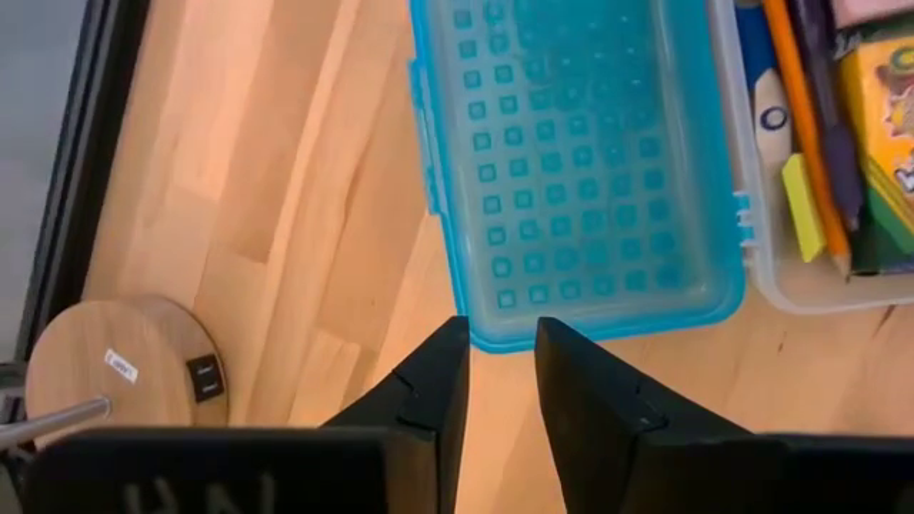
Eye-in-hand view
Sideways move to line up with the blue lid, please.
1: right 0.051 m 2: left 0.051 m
1
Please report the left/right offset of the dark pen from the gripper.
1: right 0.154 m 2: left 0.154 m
1
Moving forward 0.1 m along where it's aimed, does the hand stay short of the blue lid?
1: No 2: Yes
2
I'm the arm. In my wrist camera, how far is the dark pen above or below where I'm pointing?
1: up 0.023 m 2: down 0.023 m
1
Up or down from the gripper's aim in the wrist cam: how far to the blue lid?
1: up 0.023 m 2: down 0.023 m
1
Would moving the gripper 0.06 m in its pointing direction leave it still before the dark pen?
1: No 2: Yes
2
